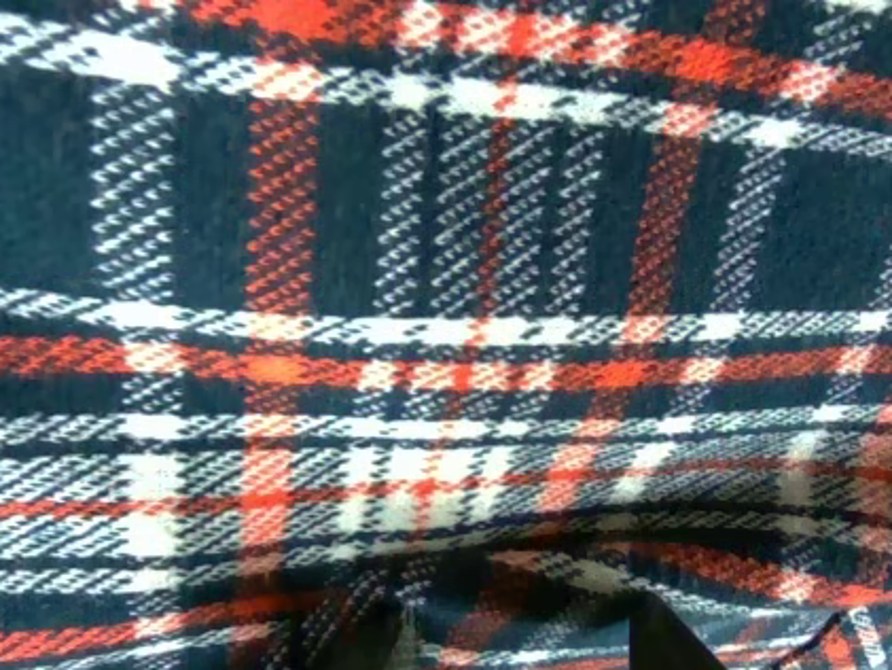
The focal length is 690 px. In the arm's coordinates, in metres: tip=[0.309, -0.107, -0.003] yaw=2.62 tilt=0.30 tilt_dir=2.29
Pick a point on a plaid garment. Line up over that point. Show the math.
Plaid garment: pixel (482, 314)
Where the gripper would land: (524, 628)
Offset right in the image: about -0.004 m
Offset up in the image: about 0.047 m
Image right, in the arm's axes = (cos(yaw), sin(yaw)) = (cos(2.62), sin(2.62)) = (-0.867, 0.498)
Image up, in the arm's axes = (-sin(yaw), cos(yaw)) = (-0.498, -0.867)
Move = offset right * image right + offset up * image up = -0.004 * (-0.867, 0.498) + 0.047 * (-0.498, -0.867) = (-0.020, -0.043) m
Goal = tip + move = (0.309, -0.107) + (-0.020, -0.043) = (0.289, -0.150) m
Length of the move = sqrt((-0.020)^2 + (-0.043)^2) = 0.047 m
Lined up already (within 0.02 m)? 0.047 >= 0.02, so no
